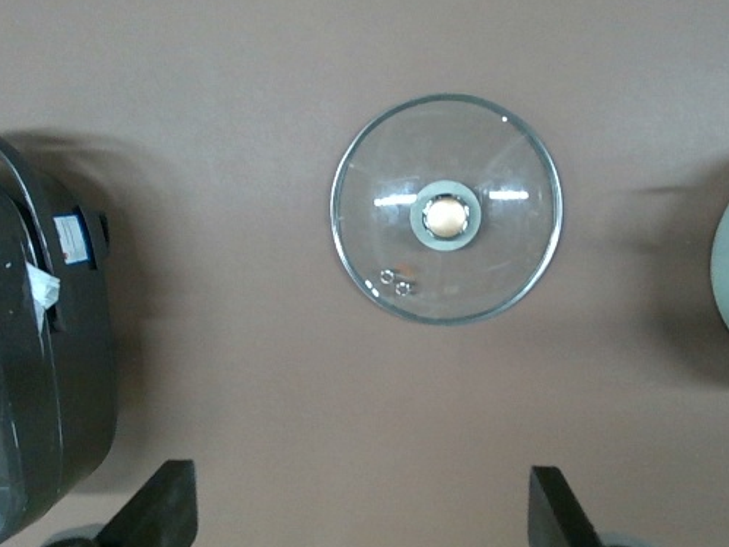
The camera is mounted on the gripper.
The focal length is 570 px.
how far apart the surface at (303, 525) and the lid near (495, 247)
Report lengths in cm. Roughly 39.5 centimeters
Is the surface at (85, 541) or the lid near (495, 247) the nearer one? The surface at (85, 541)
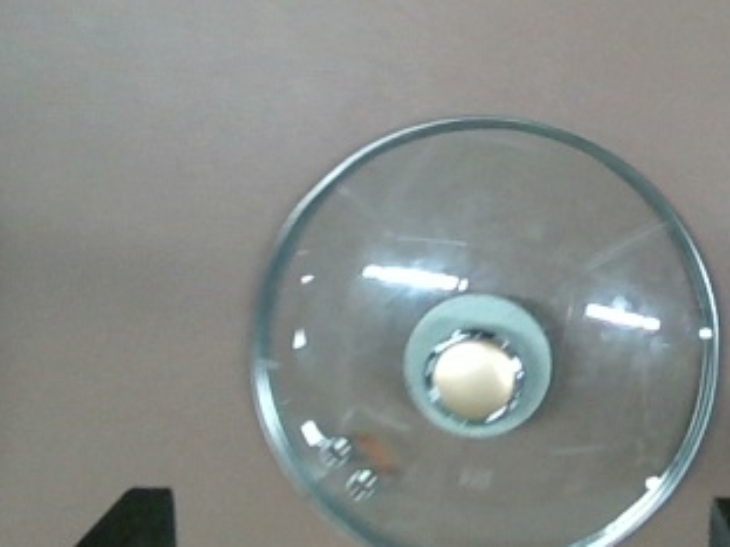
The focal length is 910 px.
how far apart the surface at (12, 89) and the lid near (565, 452)
Report lengths in cm. Roughly 34.6 centimeters
